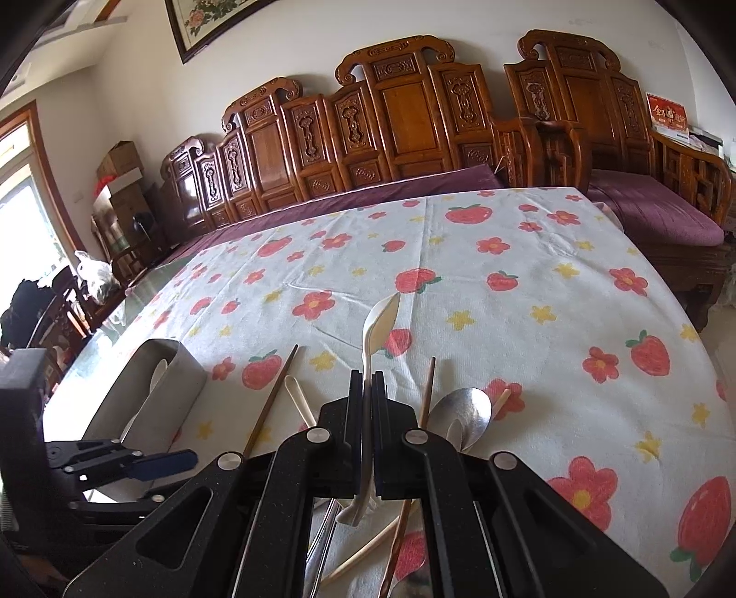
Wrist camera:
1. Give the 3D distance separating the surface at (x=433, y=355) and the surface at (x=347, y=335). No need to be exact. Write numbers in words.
ninety-three millimetres
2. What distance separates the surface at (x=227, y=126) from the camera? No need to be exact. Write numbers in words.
one thousand one hundred seventy-two millimetres
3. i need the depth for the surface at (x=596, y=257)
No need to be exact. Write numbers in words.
two hundred sixty millimetres
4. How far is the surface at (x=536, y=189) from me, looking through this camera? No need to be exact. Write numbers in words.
four hundred forty-seven millimetres
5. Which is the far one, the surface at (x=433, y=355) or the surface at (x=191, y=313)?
the surface at (x=191, y=313)
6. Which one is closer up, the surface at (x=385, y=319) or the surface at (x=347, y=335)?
the surface at (x=385, y=319)
